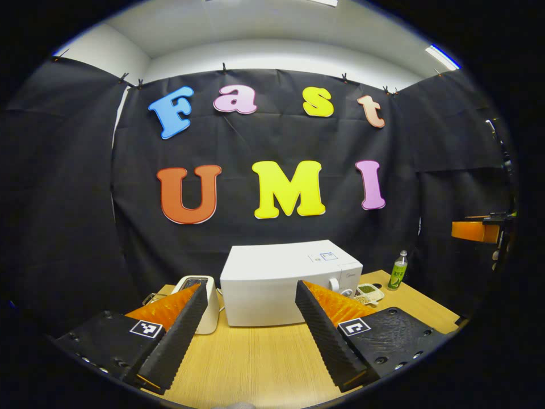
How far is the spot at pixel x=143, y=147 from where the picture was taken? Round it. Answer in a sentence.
From where the picture was taken, the spot at pixel x=143, y=147 is about 67 cm away.
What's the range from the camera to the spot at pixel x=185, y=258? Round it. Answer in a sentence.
The camera sees the spot at pixel x=185, y=258 at a depth of 72 cm.
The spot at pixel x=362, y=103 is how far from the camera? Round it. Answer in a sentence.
The depth at the spot at pixel x=362, y=103 is 85 cm.
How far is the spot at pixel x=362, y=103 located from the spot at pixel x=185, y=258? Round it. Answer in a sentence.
The Euclidean distance from the spot at pixel x=362, y=103 to the spot at pixel x=185, y=258 measures 137 cm.
